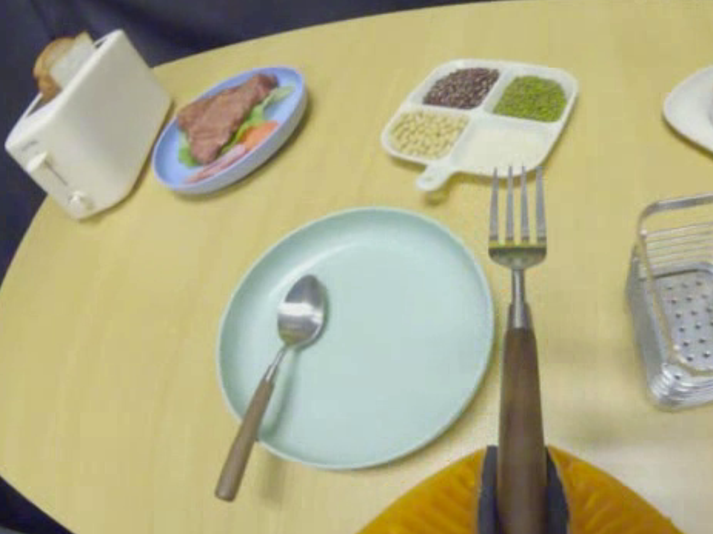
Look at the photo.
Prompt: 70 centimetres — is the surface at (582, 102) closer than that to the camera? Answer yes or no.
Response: yes

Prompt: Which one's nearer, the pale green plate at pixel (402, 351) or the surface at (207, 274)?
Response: the pale green plate at pixel (402, 351)

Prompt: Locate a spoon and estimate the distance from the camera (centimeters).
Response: (274, 367), 33.9 centimetres

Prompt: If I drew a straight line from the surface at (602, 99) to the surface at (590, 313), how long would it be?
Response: ~25.7 centimetres

